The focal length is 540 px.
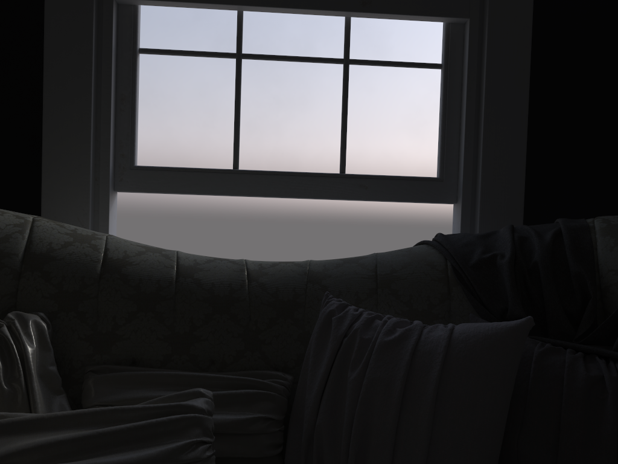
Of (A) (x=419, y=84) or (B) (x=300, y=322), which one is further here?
(A) (x=419, y=84)

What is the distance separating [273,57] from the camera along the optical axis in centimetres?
212

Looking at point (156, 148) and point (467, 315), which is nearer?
point (467, 315)

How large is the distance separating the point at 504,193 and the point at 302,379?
119 centimetres

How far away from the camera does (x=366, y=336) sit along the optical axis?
129cm

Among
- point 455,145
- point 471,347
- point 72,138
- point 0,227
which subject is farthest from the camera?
point 455,145

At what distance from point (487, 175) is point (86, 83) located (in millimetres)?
1557

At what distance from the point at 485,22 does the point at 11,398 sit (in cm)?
202

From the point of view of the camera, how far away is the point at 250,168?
214cm

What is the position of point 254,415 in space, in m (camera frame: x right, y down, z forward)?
(-0.13, 0.42, 1.30)

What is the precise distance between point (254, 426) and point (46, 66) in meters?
1.53

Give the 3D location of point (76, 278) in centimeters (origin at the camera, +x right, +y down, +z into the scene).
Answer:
(-64, 10, 147)

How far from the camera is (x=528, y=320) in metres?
1.22

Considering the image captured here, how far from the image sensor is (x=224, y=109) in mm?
2124

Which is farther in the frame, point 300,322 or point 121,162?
point 121,162

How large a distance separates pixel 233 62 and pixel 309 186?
573mm

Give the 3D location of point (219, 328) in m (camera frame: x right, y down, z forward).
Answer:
(-0.25, 0.24, 1.49)

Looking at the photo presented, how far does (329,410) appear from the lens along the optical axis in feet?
4.07

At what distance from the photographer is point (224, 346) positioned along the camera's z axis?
148cm

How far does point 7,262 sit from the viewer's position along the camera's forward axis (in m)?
1.43

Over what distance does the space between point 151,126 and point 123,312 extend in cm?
92

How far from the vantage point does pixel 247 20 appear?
83.4 inches

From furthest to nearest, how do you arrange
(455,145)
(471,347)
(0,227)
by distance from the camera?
(455,145), (0,227), (471,347)
